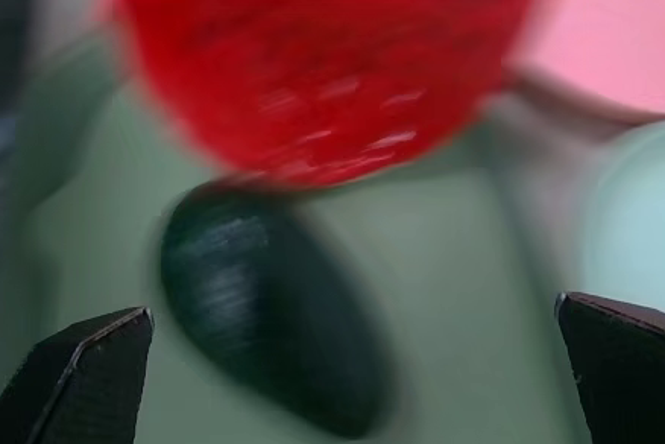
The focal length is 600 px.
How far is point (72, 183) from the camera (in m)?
0.221
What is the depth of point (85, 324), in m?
0.089
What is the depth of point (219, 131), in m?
0.204
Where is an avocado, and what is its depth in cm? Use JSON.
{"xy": [275, 312], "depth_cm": 17.2}
